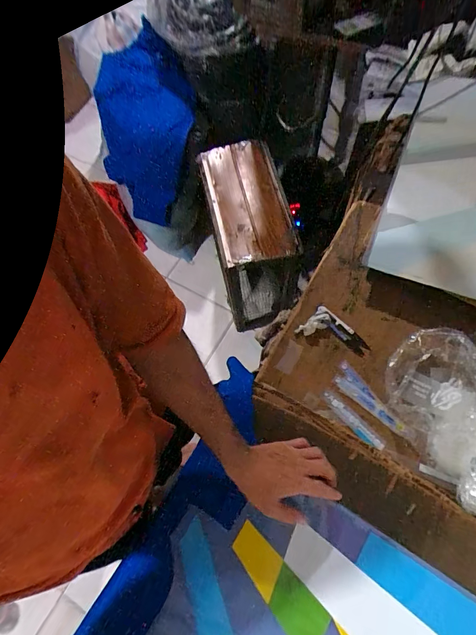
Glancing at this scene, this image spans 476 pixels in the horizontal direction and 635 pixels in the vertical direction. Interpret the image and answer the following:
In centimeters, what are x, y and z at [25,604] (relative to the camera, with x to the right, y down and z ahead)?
(-73.2, 98.9, 115.0)

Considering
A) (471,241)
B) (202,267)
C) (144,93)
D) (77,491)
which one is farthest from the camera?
(202,267)

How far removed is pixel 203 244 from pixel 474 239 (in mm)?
1154

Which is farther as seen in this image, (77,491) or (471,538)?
(471,538)

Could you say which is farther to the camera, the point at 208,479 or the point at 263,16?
the point at 263,16

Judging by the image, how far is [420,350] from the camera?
612mm

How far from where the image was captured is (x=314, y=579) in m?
0.485

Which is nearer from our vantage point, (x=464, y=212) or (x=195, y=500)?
(x=195, y=500)

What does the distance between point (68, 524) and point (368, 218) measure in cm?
71.4

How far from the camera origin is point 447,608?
0.465m

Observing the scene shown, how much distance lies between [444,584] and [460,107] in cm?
86.7

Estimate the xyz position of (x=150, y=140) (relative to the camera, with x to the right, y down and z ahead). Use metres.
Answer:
(-0.364, -0.739, 1.393)

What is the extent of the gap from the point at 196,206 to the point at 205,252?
8.55 inches

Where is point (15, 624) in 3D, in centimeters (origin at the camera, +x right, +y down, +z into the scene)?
(-75.2, 103.4, 112.6)

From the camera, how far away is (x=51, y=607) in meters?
1.135

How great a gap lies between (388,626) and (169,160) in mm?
1542

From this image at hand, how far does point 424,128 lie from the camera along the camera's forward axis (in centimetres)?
71.8

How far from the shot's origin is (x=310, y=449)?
1.677ft

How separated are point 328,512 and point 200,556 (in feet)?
0.677

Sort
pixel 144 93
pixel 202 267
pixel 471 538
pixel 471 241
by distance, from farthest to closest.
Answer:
pixel 202 267, pixel 144 93, pixel 471 241, pixel 471 538

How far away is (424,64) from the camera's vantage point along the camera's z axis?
779 millimetres

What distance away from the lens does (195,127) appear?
1.266 m

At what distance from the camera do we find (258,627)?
0.473m
